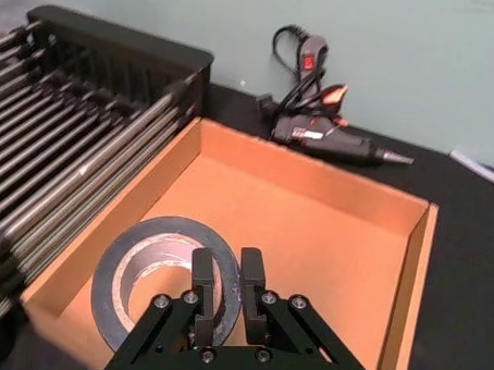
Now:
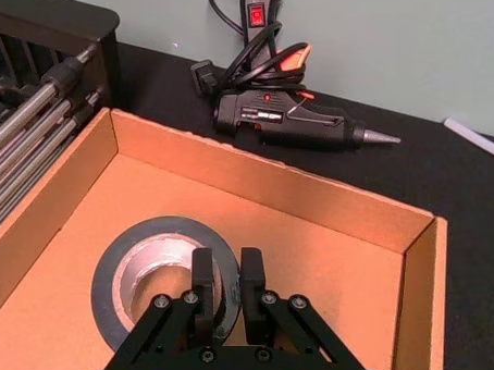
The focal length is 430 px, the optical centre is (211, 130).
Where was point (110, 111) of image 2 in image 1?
[200, 120]
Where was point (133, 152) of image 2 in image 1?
[211, 153]
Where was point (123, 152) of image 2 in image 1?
[204, 153]
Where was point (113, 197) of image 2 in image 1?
[196, 182]
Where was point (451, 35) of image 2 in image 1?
[452, 84]
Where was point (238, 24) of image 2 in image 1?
[294, 68]
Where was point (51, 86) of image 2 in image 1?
[169, 96]
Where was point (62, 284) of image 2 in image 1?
hidden
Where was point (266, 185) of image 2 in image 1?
[307, 180]
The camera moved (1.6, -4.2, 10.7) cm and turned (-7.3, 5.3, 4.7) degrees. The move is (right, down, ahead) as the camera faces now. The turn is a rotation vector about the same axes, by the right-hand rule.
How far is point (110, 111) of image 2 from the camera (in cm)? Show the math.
Match in image 1: (200, 120)
Lens distortion: small
Corrected for the turn = (200, 120) rotated by (7.3, -5.3, -4.7) degrees = (157, 67)
Disparity in x = 157 - 110 = 47 px
Pixels from centre = 157 - 211 = -54 px
Depth = (focal length × move right - pixels from centre × move ahead) / disparity = (430 × 1.6 - (-54) × 10.7) / 47 = (688 - (-577.8)) / 47 = 1265.8 / 47 = 26.9 cm
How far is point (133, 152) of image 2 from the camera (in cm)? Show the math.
Match in image 1: (211, 153)
Lens distortion: small
Corrected for the turn = (211, 153) rotated by (7.3, -5.3, -4.7) degrees = (171, 100)
Disparity in y = 100 - 152 = -52 px
Pixels from centre = 100 - 130 = -30 px
Depth = (focal length × move down - pixels from centre × move ahead) / disparity = (430 × (-4.2) - (-30) × 10.7) / (-52) = (-1806 - (-321)) / (-52) = -1485 / (-52) = 28.6 cm
